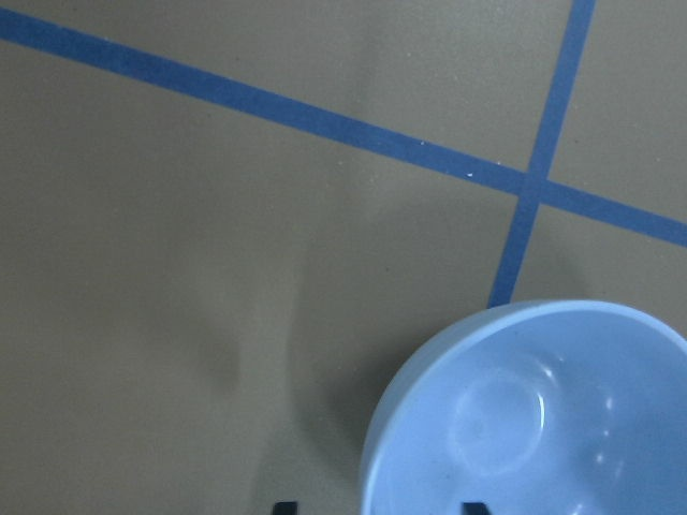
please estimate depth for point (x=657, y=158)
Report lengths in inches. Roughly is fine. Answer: Around 8 in.
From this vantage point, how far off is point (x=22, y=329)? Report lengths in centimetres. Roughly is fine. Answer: About 18 cm.
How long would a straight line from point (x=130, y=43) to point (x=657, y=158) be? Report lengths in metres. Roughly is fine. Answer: That's roughly 0.22 m.
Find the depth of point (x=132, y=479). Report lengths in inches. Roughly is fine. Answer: 8 in.
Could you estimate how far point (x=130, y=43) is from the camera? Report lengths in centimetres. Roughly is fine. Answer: Roughly 17 cm from the viewpoint.
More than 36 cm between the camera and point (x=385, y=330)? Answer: No.
